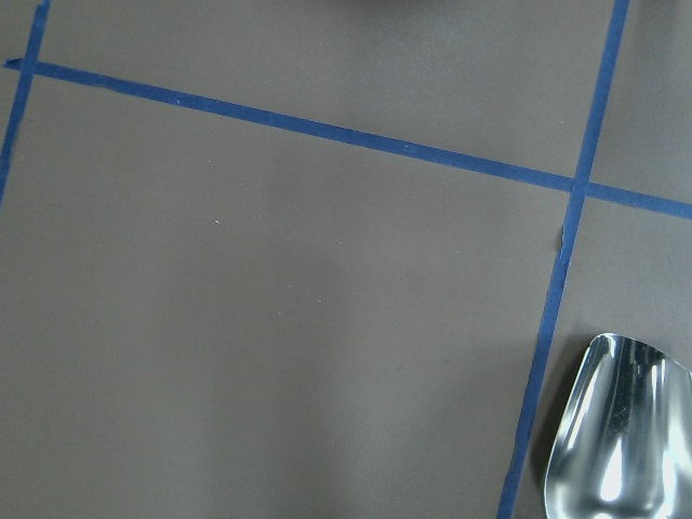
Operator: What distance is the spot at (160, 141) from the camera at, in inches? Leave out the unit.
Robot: 13.9
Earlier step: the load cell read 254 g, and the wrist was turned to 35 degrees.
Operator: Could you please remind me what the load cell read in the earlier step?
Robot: It read 254 g.
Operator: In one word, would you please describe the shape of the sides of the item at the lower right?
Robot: Curved
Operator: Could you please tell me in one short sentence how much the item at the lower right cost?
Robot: Sorry, I can't tell its price from a photo.
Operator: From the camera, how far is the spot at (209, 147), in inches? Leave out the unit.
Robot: 13.9
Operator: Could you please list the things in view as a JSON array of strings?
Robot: ["grey surface", "blue lines", "shiny curved metal object"]
